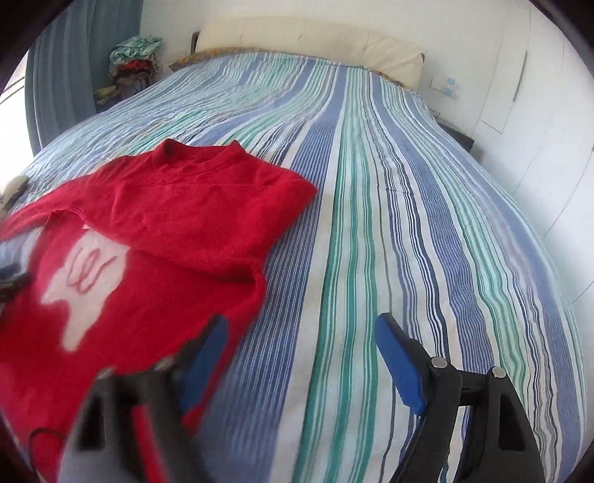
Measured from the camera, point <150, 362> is 12 centimetres away.
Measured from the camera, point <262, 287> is 17 centimetres away.
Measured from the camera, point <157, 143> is 36 centimetres away.
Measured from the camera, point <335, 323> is 17 centimetres away.
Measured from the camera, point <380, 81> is 98 centimetres away.
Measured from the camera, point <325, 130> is 44 centimetres away.
